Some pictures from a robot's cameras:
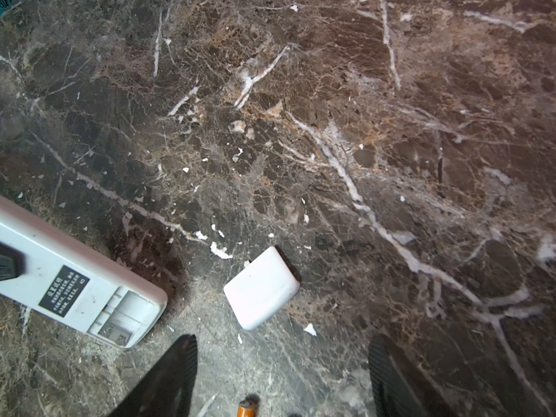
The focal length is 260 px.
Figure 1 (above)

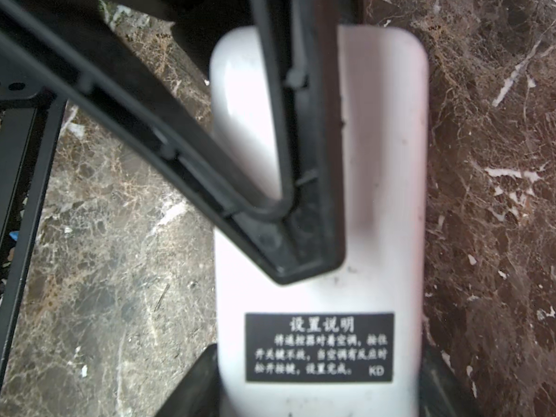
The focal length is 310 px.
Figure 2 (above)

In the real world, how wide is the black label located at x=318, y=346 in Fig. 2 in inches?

About 0.6 inches.

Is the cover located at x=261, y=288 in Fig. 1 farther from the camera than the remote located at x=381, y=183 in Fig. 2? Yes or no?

Yes.

